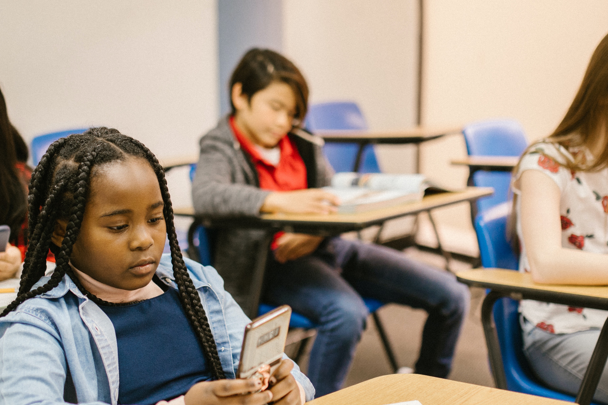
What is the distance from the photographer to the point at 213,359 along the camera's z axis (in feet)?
4.02

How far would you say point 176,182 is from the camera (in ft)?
13.0

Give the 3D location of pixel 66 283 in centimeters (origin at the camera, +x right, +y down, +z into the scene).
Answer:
(-35, 12, 112)

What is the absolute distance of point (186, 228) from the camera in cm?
366

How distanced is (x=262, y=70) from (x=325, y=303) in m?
0.78

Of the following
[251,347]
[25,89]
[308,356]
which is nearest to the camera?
[251,347]

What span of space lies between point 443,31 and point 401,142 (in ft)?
5.10

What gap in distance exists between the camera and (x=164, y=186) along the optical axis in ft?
4.01

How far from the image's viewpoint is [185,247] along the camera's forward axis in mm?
2670

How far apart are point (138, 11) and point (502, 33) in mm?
2106

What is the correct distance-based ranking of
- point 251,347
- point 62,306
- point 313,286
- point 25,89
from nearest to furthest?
1. point 251,347
2. point 62,306
3. point 313,286
4. point 25,89

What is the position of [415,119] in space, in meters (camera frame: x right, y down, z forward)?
(0.73, -0.54, 5.06)

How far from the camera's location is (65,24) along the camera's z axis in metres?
3.48

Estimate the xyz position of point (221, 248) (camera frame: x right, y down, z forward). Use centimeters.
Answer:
(-26, 15, 241)

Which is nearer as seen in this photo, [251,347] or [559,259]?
[251,347]

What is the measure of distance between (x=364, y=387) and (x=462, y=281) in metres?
0.60

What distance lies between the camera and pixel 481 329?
345cm

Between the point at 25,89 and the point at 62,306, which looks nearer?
the point at 62,306

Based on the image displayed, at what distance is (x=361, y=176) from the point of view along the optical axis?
2682 mm

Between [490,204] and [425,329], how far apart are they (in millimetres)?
1099

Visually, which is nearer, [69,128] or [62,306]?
[62,306]

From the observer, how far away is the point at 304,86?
2533 millimetres

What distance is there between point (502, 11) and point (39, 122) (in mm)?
2667
